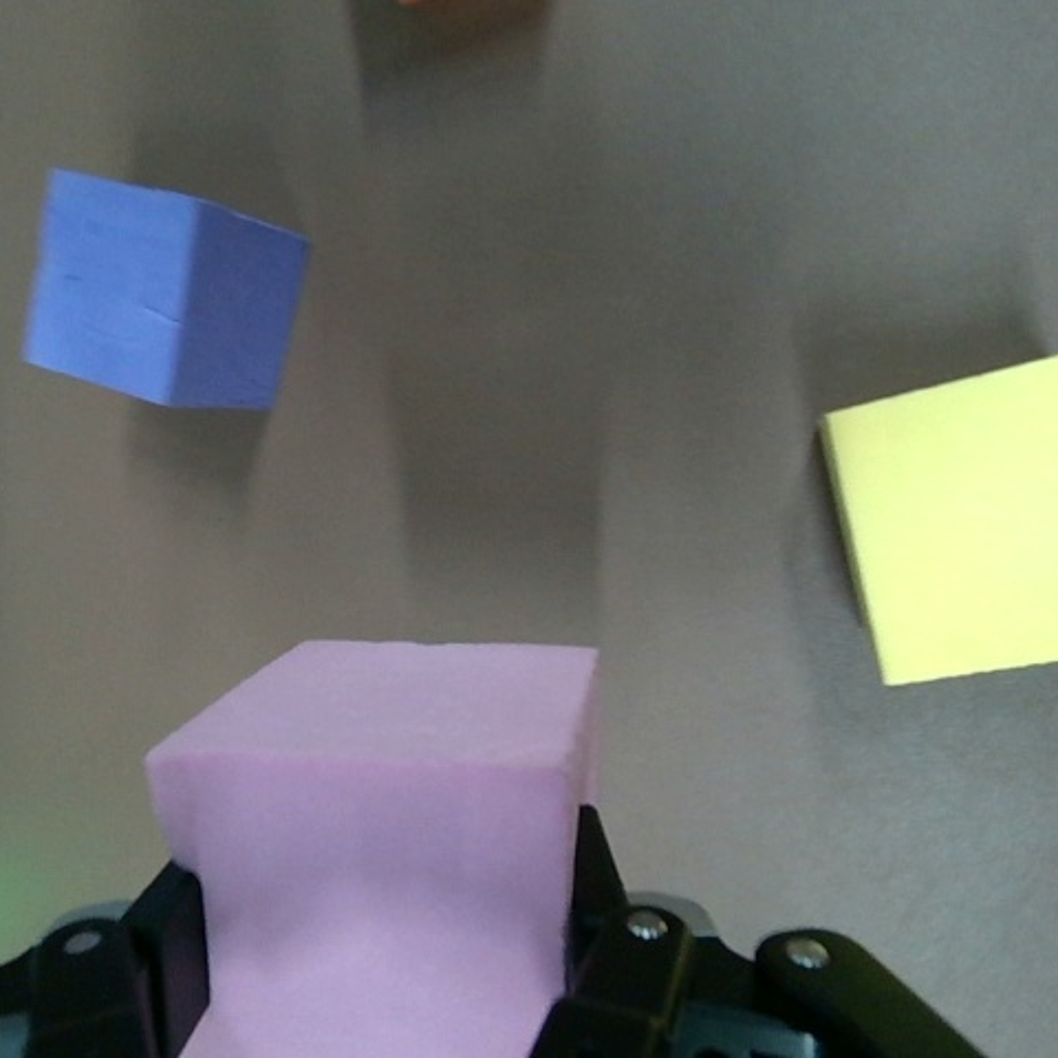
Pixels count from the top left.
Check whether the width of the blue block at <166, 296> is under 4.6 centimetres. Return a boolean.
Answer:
false
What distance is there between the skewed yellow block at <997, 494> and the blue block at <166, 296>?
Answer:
Looks like 22.1 centimetres.
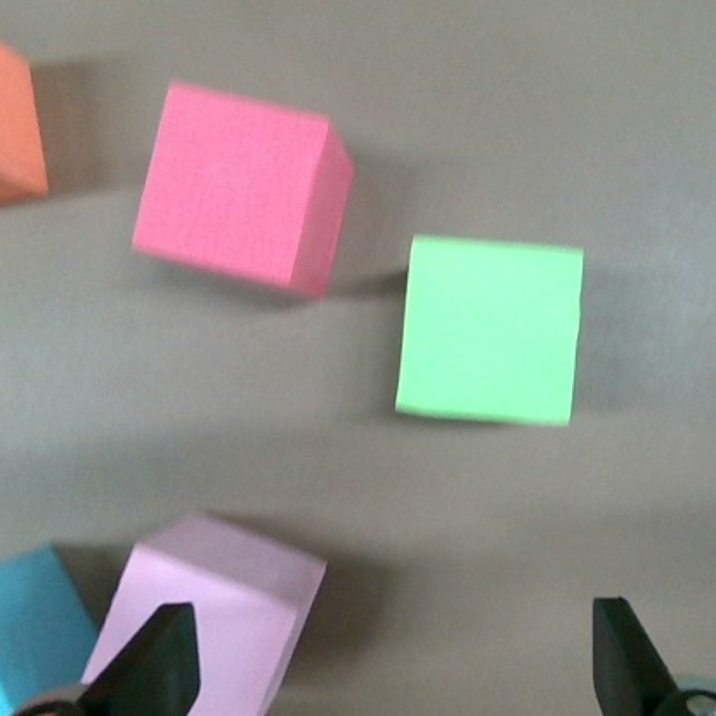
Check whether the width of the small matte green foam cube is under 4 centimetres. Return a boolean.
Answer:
false
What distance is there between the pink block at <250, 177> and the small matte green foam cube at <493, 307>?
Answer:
Looks like 9.7 centimetres.
